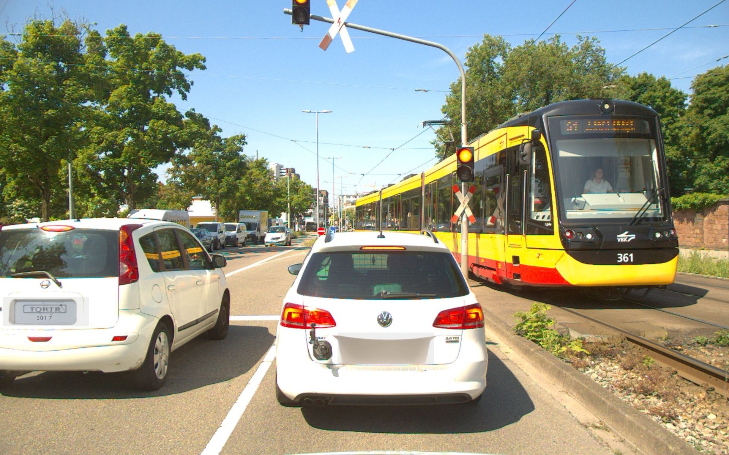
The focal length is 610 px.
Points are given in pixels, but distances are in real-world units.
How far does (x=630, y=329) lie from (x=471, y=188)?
5.70m

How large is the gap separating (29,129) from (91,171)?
1020cm

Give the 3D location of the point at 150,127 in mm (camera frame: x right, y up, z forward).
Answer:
(-12286, 5151, 34233)

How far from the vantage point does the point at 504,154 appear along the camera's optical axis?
38.3 feet

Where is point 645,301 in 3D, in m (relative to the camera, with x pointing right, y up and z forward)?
(4.80, -1.29, 10.72)

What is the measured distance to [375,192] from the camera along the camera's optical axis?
116 ft

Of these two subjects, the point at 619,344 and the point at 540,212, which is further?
the point at 540,212

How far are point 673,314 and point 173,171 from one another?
41.6 metres

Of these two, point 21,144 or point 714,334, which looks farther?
point 21,144

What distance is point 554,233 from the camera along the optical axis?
1083 cm

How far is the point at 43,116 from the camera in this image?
23021 mm

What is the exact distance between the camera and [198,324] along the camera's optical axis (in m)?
6.79

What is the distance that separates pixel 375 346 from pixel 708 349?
5225 millimetres

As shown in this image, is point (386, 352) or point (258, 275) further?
point (258, 275)

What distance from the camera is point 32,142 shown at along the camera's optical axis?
72.3 feet

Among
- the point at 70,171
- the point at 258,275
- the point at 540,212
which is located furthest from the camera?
the point at 70,171

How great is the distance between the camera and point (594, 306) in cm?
1010

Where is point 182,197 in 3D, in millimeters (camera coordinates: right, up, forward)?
(-13465, 1772, 43919)

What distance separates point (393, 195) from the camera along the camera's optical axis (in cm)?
2947

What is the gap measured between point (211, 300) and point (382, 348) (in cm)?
354

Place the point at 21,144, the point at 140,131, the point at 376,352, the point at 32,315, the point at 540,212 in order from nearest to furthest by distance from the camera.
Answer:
the point at 376,352, the point at 32,315, the point at 540,212, the point at 21,144, the point at 140,131

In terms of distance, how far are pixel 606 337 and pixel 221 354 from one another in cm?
473

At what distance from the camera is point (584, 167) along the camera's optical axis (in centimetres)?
1249
